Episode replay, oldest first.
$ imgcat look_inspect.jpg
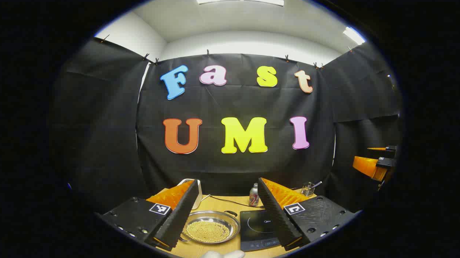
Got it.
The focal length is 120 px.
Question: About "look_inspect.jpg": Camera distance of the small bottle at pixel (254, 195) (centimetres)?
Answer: 52.4

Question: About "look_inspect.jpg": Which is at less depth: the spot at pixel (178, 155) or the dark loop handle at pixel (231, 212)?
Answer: dark loop handle at pixel (231, 212)

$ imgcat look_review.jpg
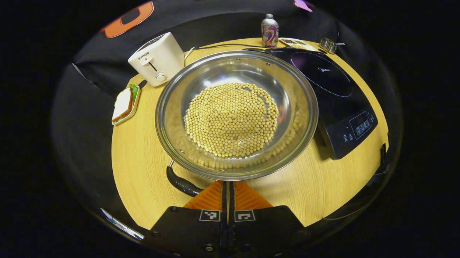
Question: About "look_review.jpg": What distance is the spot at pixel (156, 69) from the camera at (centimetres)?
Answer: 23.6

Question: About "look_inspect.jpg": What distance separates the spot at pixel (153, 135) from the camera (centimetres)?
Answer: 78.8

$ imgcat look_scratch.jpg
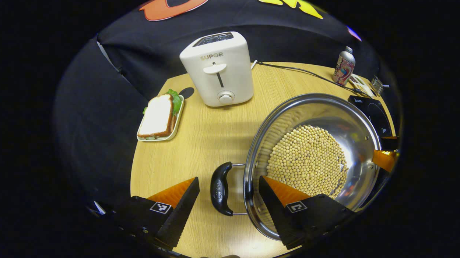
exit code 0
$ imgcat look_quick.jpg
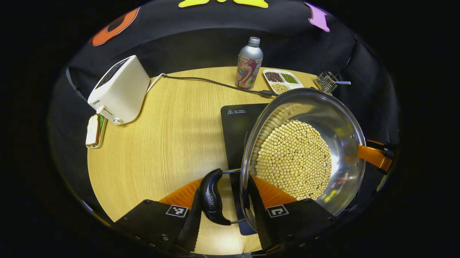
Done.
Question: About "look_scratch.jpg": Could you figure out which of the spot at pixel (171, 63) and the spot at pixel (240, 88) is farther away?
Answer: spot at pixel (171, 63)

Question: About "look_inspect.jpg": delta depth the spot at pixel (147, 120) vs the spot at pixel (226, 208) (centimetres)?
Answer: 28.2

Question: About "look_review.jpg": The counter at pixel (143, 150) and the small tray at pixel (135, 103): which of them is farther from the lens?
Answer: small tray

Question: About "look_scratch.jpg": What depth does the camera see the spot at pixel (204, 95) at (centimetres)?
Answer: 23.0

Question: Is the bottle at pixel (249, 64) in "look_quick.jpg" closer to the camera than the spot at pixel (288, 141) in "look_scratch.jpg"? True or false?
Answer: False

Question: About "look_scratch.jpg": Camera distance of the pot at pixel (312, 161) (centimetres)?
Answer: 16.5

